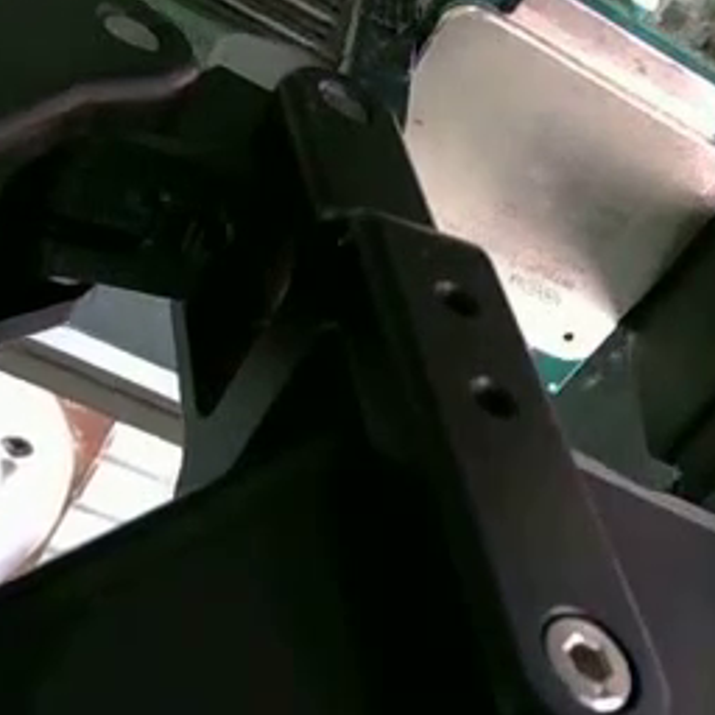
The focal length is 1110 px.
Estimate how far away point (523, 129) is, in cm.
14.5
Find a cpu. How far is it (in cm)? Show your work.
Location: (562, 157)
Endpoints: (428, 34), (672, 255)
Apparent span = √((672 - 428)² + (255 - 34)²) = 329 px
Physical span ≈ 4.4 cm
Distance = focal length × physical span / apparent span = 1110 × 4.4 / 329 = 14.8 cm
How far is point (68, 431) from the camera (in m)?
0.478
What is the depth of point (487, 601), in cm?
6.8
